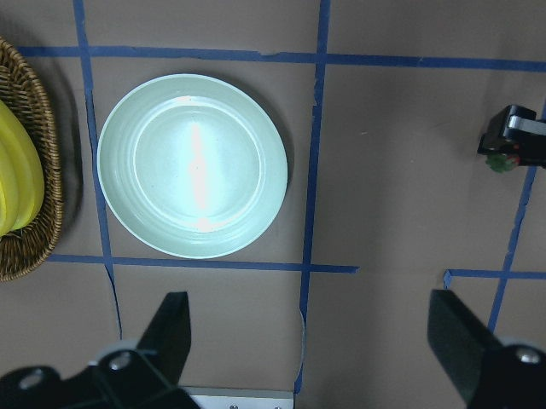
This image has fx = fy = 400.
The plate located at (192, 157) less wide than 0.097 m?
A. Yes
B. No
B.
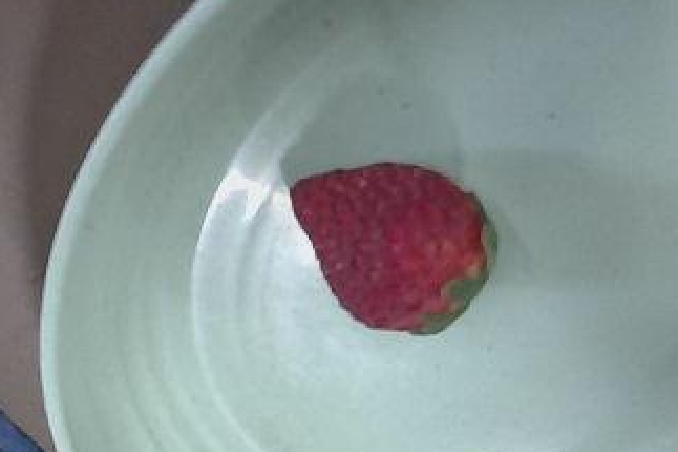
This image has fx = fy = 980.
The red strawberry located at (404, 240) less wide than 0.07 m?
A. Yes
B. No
A.
